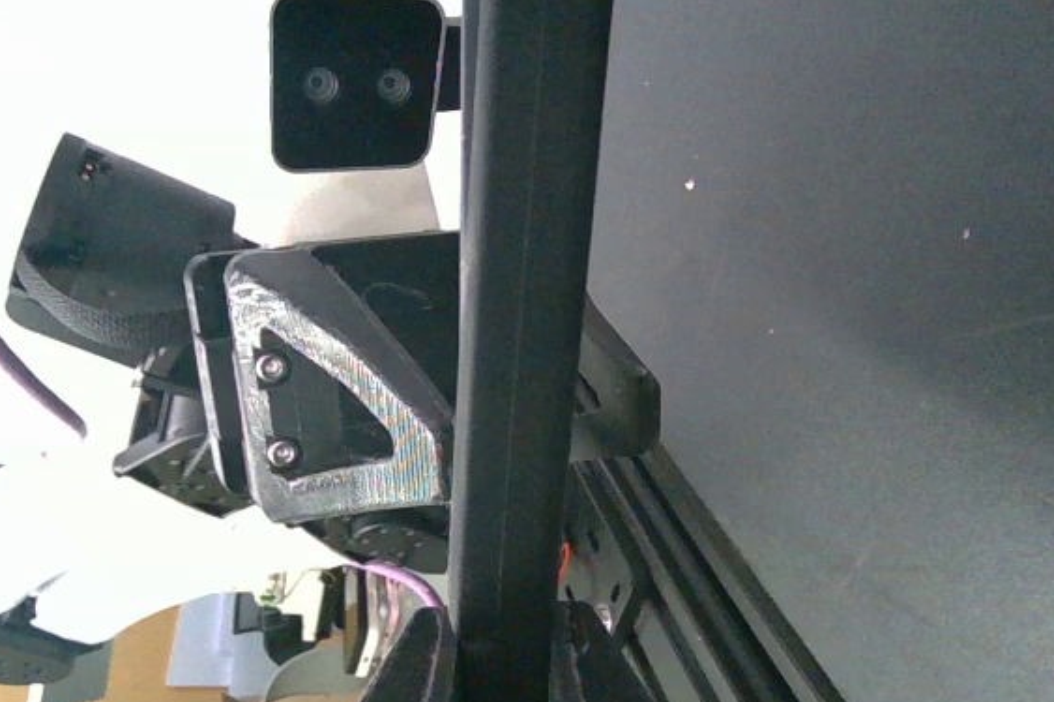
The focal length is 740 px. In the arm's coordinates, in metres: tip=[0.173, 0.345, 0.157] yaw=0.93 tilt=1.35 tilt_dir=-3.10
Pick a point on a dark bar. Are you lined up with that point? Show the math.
Dark bar: at (527, 311)
Where the gripper would land if lowered vertically: right of the picture
Offset right in the picture ≈ 0.039 m (measured parallel to the ground, though from here the point appears left of the landing spot)
Offset up in the picture ≈ 0.026 m
Picture right, in the arm's axes = (cos(yaw), sin(yaw)) = (cos(0.93), sin(0.93)) = (0.598, 0.802)
Picture up, in the arm's axes = (-sin(yaw), cos(yaw)) = (-0.802, 0.598)
Move = offset right × picture right + offset up × picture up = 0.039 × (0.598, 0.802) + 0.026 × (-0.802, 0.598) = (0.002, 0.047) m
Target = tip + move = (0.173, 0.345) + (0.002, 0.047) = (0.175, 0.392) m
Distance to move = √(0.002² + 0.047²) = 0.047 m
Lined up (within 0.02 m)? 0.047 ≥ 0.02, so no
